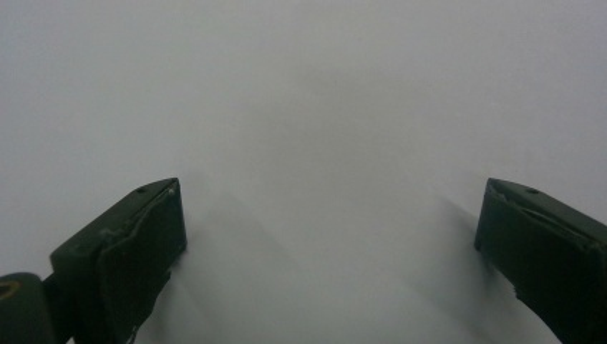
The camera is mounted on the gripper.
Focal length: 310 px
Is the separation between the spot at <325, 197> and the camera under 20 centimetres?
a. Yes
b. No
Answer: a
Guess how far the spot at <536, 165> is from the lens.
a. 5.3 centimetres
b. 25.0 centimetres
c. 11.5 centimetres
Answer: c
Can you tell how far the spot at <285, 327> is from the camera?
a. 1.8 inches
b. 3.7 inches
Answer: b
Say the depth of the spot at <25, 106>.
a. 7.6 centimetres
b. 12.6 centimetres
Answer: b
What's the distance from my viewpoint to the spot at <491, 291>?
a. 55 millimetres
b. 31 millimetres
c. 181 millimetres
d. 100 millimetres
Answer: d
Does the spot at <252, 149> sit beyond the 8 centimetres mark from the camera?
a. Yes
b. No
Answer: a
